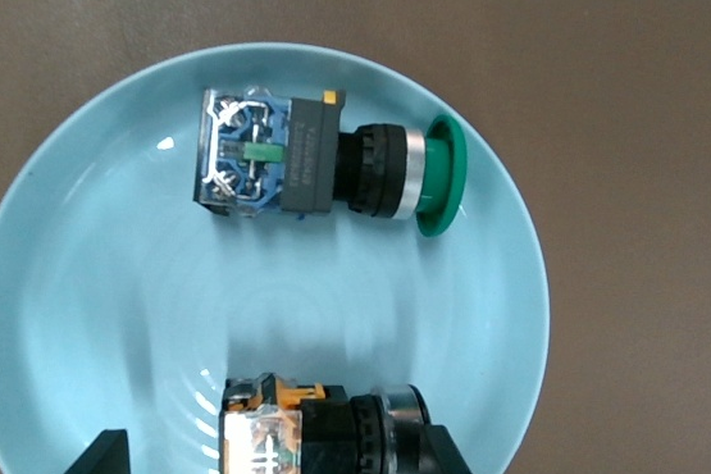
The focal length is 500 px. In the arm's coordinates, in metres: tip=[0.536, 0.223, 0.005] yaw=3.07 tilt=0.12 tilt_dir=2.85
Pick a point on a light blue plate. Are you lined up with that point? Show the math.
Light blue plate: at (121, 299)
Spot straight below the gripper: (278, 437)
Error right in the image: about -0.050 m
Error up in the image: about 0.047 m
Image right, in the arm's axes = (cos(yaw), sin(yaw)) = (cos(3.07), sin(3.07)) = (-0.997, 0.072)
Image up, in the arm's axes = (-sin(yaw), cos(yaw)) = (-0.072, -0.997)
Move = error right * image right + error up * image up = -0.050 * (-0.997, 0.072) + 0.047 * (-0.072, -0.997) = (0.046, -0.050) m
Goal = tip + move = (0.536, 0.223) + (0.046, -0.050) = (0.582, 0.173) m
Distance to move = sqrt(0.046^2 + (-0.050)^2) = 0.068 m
Lined up (within 0.02 m)? 0.068 >= 0.02, so no
